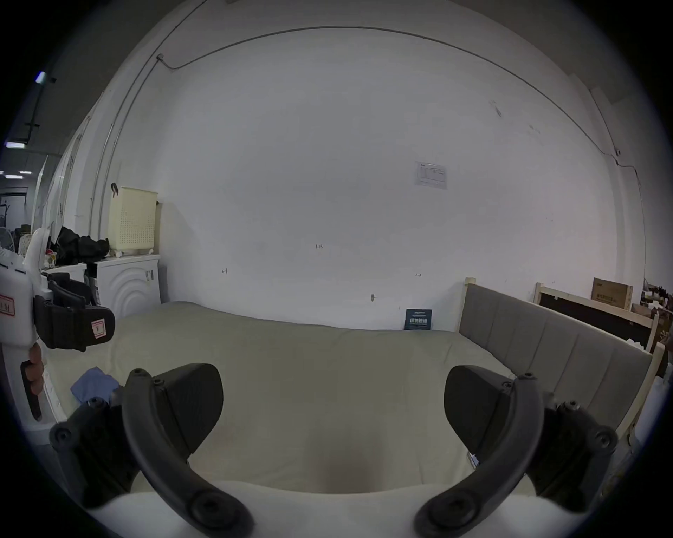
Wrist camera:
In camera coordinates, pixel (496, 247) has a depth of 111 cm.
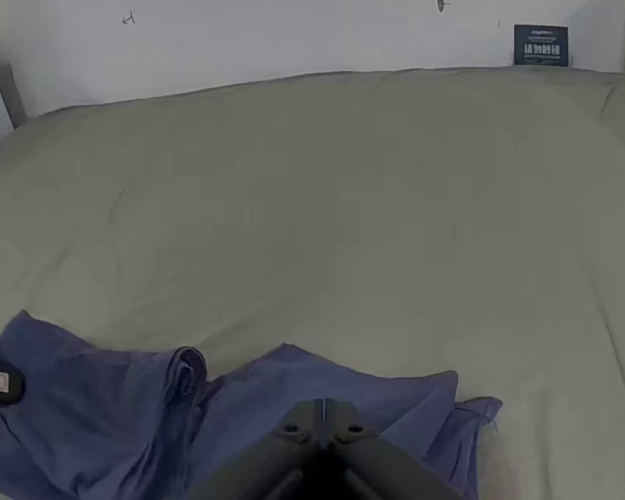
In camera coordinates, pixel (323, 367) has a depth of 32 cm.
